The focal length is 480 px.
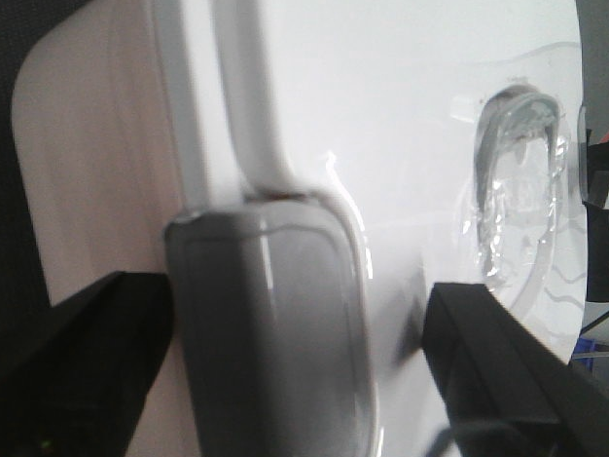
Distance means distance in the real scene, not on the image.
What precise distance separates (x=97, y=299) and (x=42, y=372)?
0.063ft

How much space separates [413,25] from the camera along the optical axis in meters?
0.131

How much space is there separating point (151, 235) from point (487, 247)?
0.125m

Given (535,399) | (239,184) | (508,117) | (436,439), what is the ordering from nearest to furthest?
(535,399), (239,184), (436,439), (508,117)

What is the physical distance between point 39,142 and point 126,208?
0.142 feet

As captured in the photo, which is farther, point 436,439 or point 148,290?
point 436,439

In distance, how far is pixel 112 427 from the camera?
7.6 cm

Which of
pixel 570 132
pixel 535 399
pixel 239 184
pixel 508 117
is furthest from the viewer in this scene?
pixel 570 132

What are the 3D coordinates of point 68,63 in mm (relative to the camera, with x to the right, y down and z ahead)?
(-53, -37, 106)

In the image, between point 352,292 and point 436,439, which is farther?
point 436,439

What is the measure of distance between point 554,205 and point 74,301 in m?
0.243

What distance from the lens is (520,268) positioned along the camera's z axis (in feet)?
0.726

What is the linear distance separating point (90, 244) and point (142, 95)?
4.7cm

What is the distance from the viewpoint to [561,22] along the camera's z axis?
254 millimetres

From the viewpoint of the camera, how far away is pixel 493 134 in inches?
6.73

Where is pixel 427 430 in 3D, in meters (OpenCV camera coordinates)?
(0.034, 0.056, 0.137)

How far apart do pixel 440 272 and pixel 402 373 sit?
1.33 inches

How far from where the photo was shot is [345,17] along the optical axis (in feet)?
0.351

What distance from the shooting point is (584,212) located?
31.4 cm

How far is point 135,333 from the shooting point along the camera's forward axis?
84mm

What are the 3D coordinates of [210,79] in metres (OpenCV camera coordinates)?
(-0.018, -0.028, 0.089)

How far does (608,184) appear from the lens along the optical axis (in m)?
0.297

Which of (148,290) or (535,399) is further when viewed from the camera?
(148,290)
